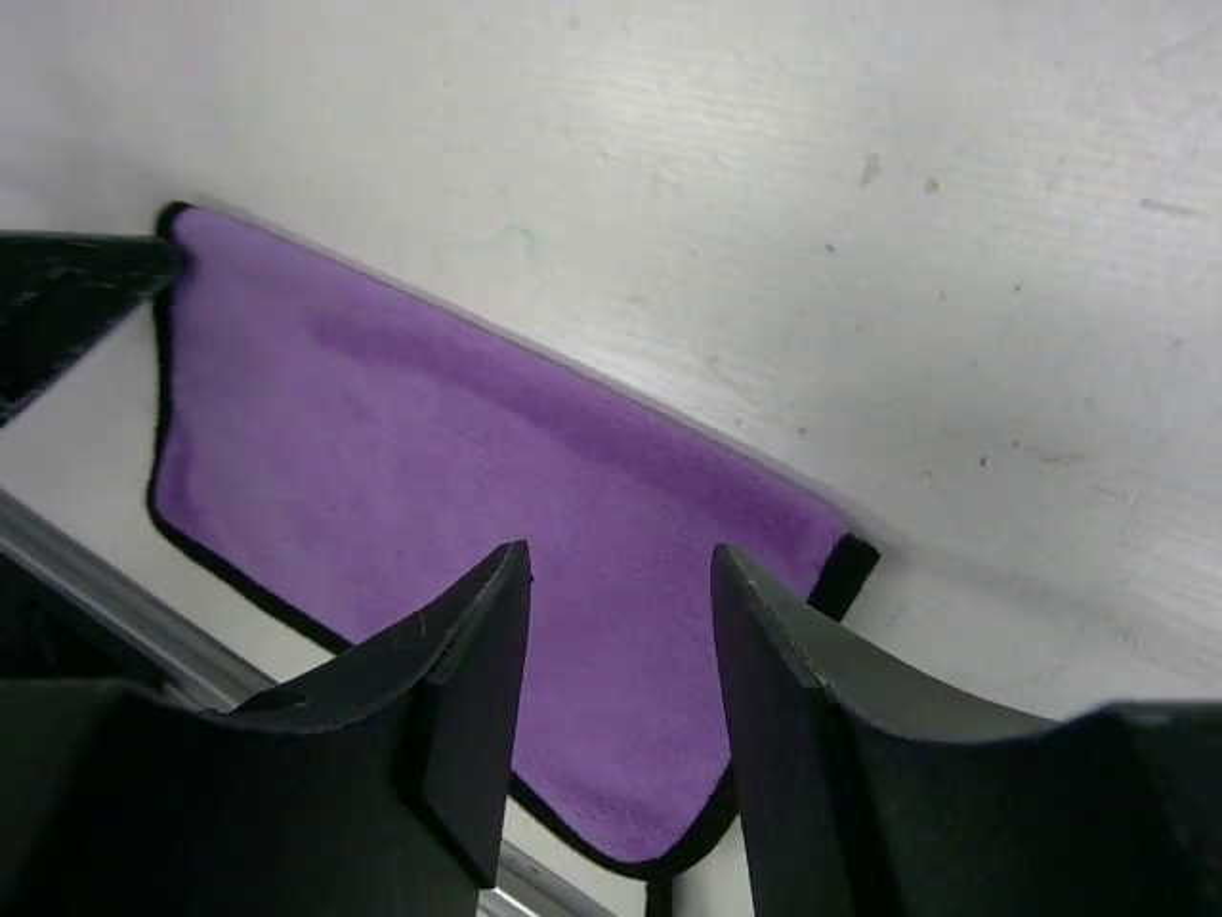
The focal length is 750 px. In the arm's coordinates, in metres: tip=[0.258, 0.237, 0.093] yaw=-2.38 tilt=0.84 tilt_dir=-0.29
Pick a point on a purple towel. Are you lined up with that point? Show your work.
Purple towel: at (358, 440)
Going straight down, the gripper lands at: (752, 492)
Offset right in the image ≈ -0.154 m
Offset up in the image ≈ 0.007 m
Image right, in the arm's axes = (cos(yaw), sin(yaw)) = (cos(-2.38), sin(-2.38)) = (-0.724, -0.690)
Image up, in the arm's axes = (-sin(yaw), cos(yaw)) = (0.690, -0.724)
Move = offset right × image right + offset up × image up = -0.154 × (-0.724, -0.690) + 0.007 × (0.690, -0.724) = (0.116, 0.101) m
Target = tip + move = (0.258, 0.237) + (0.116, 0.101) = (0.374, 0.338) m
Distance to move = √(0.116² + 0.101²) = 0.154 m
Lined up (within 0.02 m)? 0.154 ≥ 0.02, so no
